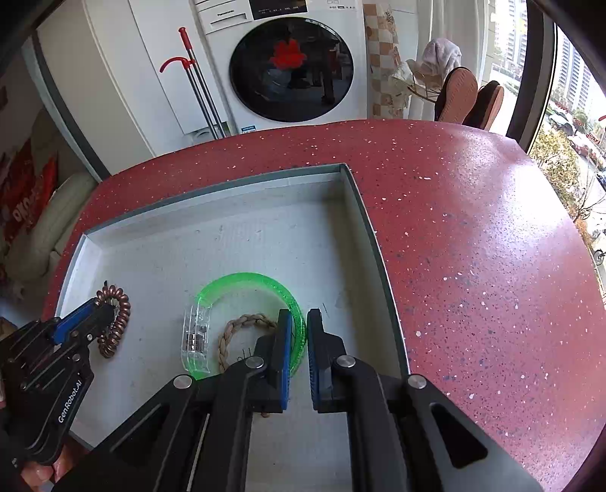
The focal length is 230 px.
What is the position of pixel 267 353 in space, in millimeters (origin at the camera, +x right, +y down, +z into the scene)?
(-11, 37, 84)

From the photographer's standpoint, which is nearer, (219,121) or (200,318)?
(200,318)

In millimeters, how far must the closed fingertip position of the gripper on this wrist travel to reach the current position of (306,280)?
31

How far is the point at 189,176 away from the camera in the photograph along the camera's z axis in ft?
0.814

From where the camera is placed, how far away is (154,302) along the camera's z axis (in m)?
0.159

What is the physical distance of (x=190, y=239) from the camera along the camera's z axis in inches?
7.30

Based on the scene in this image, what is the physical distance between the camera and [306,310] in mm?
140

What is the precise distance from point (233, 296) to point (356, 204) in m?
0.101

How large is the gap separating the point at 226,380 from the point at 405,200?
7.26 inches

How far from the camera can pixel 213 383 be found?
2.71 inches

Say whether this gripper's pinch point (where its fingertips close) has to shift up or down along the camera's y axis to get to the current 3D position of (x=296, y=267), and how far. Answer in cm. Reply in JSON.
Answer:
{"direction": "up", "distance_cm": 3.1}

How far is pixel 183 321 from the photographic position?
5.79 inches

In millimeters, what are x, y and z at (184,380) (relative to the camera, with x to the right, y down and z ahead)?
(-37, 40, 63)

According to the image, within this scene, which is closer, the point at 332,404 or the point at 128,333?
the point at 332,404

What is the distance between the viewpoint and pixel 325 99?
0.809 m

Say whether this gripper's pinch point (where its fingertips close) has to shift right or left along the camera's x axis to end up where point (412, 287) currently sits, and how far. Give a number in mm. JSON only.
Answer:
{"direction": "right", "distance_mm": 76}

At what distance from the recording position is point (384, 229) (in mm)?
168

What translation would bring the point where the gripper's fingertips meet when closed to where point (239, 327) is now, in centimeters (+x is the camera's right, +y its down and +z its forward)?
(-3.7, 0.7, 0.9)

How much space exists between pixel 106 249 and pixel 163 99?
934mm

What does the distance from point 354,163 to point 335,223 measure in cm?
8.4

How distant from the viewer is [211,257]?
0.565ft

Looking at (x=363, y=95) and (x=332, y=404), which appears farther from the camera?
(x=363, y=95)

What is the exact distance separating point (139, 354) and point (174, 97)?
1073 mm

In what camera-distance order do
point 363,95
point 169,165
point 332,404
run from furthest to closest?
point 363,95, point 169,165, point 332,404

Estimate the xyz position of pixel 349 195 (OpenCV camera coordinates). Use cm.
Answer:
(3.7, -4.4, 15.6)

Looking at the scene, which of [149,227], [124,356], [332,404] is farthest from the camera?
[149,227]

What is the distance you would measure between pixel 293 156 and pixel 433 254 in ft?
0.555
